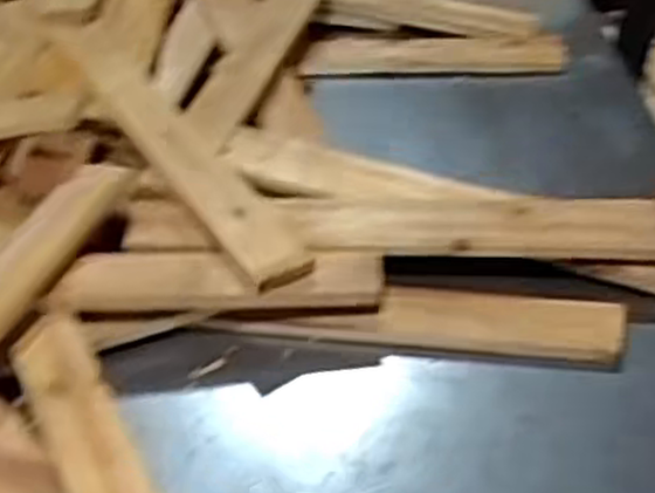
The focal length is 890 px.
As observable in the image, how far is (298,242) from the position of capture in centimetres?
80.0

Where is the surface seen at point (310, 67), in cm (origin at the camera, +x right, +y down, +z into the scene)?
(-2.2, -21.4, 110.3)

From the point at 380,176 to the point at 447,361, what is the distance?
203 mm

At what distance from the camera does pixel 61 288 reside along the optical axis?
0.75 metres

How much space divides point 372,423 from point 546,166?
15.79 inches

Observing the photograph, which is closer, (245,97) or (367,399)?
(367,399)

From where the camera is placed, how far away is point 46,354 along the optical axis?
72.9cm

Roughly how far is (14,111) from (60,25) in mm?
199

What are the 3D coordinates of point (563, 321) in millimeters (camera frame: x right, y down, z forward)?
(201, 65, 781)

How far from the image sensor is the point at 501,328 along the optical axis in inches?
30.70

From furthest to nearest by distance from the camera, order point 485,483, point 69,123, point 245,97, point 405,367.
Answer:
1. point 245,97
2. point 69,123
3. point 405,367
4. point 485,483

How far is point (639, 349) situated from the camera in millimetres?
766

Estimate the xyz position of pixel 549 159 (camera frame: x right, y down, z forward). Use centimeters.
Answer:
(23.7, -9.1, 99.4)

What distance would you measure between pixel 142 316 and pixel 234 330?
85 mm

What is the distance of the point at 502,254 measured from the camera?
2.650ft

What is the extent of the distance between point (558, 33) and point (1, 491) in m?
0.84

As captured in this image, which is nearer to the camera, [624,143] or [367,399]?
[367,399]

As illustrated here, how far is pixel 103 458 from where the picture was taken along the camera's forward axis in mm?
636

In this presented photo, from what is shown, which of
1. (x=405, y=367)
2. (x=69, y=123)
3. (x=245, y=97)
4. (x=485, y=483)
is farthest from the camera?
(x=245, y=97)

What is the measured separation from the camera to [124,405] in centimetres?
73.7

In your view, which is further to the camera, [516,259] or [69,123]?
[69,123]

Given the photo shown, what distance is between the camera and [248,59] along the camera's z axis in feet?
3.45

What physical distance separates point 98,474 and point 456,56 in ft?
2.28
